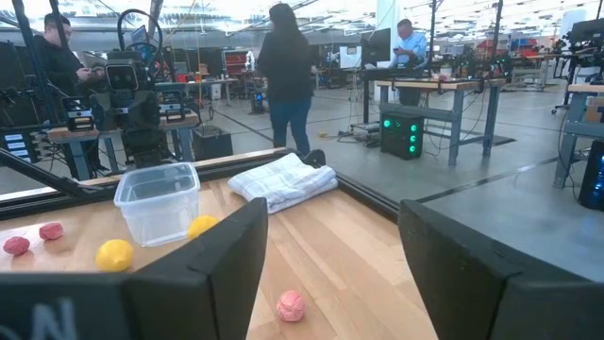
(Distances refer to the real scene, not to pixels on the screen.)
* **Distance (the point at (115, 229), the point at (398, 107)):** 137.9 in
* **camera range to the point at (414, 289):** 13.8 in
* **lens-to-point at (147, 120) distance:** 19.8 in
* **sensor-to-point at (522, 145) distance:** 140.5 in
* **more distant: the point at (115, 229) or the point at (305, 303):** the point at (115, 229)
